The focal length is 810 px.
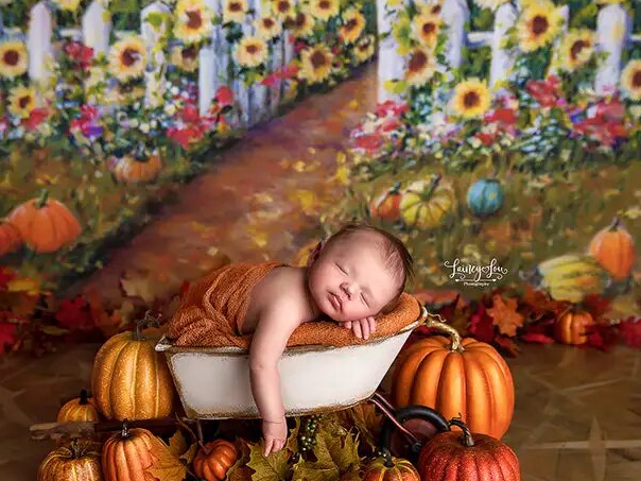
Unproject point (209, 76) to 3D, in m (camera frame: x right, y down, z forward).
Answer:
(-0.48, -0.71, 3.53)

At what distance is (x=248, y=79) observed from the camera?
354cm

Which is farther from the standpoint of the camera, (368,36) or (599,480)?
(368,36)

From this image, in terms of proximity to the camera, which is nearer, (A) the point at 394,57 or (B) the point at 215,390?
(B) the point at 215,390

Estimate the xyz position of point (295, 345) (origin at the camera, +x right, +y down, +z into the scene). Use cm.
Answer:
(-6, 26, 199)

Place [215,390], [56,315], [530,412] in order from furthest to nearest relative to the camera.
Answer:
[56,315] > [530,412] > [215,390]

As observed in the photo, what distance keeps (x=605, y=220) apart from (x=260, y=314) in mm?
2162

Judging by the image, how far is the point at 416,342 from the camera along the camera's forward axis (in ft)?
8.03

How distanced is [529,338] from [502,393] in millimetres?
1190

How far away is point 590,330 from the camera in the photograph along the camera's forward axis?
3.42 meters

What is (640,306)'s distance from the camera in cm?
369

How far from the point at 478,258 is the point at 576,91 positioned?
33.2 inches

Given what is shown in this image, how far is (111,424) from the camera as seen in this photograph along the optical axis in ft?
6.97

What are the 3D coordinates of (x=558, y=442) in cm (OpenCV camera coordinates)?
(73, 61, 247)

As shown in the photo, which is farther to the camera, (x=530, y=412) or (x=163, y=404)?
(x=530, y=412)

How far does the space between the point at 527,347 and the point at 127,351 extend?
1859mm

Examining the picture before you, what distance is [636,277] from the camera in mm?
3667

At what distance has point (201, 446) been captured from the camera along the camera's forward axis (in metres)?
2.09

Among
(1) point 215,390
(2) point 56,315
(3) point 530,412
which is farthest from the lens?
(2) point 56,315

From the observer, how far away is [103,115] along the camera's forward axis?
353cm

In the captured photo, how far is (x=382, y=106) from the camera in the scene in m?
3.57

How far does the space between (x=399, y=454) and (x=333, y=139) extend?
68.6 inches

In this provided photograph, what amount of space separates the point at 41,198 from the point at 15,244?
25cm
